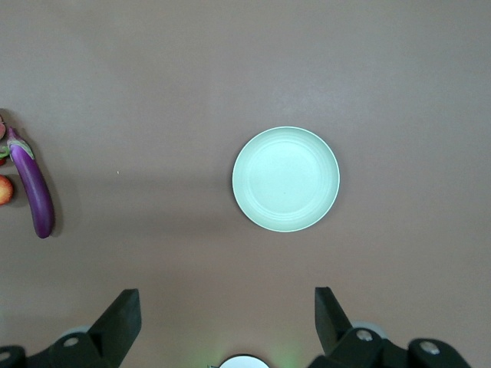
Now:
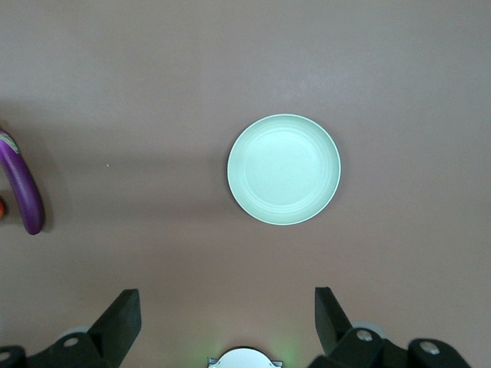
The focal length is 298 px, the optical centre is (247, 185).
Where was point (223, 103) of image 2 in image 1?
[229, 115]
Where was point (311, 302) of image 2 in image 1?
[311, 309]
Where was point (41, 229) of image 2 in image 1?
[51, 233]
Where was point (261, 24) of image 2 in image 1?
[266, 44]
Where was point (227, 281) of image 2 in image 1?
[229, 288]
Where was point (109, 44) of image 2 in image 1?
[125, 60]
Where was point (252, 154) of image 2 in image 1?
[256, 164]
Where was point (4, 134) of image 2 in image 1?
[22, 141]
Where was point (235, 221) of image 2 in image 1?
[239, 228]
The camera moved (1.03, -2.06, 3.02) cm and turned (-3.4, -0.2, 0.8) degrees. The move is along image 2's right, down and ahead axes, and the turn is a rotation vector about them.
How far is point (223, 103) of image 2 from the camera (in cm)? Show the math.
In image 1: (229, 115)
Lens distortion: small
With the camera's turn undone = (229, 115) rotated by (3.4, 0.2, -0.8) degrees = (229, 96)
Disparity in y = 96 - 103 = -7 px, too small to triangulate
Depth ≈ 58.6 cm
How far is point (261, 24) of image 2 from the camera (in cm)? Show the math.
In image 1: (266, 44)
Lens distortion: small
With the camera's turn undone = (266, 44) rotated by (3.4, 0.2, -0.8) degrees = (265, 21)
Disparity in x = 265 - 261 = 4 px, too small to triangulate
Depth ≈ 55.0 cm
